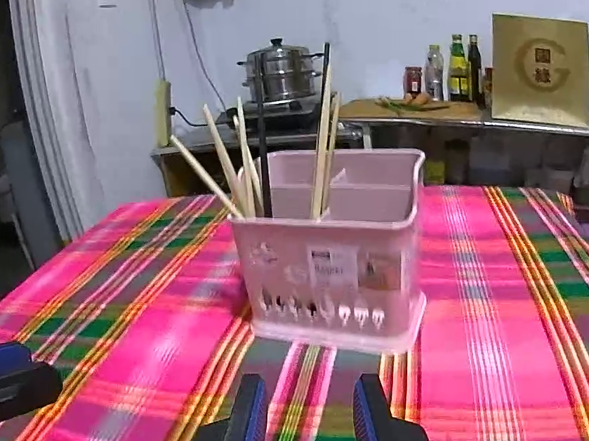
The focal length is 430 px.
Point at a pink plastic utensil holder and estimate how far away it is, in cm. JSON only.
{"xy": [335, 266], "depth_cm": 32.0}
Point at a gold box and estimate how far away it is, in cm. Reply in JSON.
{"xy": [540, 69], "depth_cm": 95.7}
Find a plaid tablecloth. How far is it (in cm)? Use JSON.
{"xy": [556, 336], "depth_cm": 32.1}
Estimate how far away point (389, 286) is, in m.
0.312
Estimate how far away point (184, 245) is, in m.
0.579
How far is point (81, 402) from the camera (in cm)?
32.0
